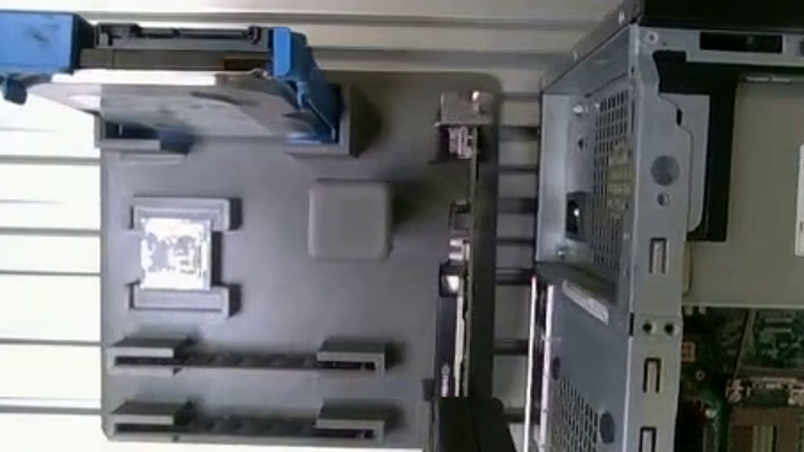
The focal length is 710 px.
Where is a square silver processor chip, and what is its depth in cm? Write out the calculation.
Position in the image: (175, 242)
Edges: (176, 217), (176, 289)
Span in pixels = 289 - 217 = 72 px
True span ~ 3.7 cm
Distance from the camera = focal length * true span / span in pixels = 710 * 3.7 / 72 = 36.5 cm
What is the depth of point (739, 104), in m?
0.233
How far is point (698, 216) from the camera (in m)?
0.221
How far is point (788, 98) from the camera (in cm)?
23.3
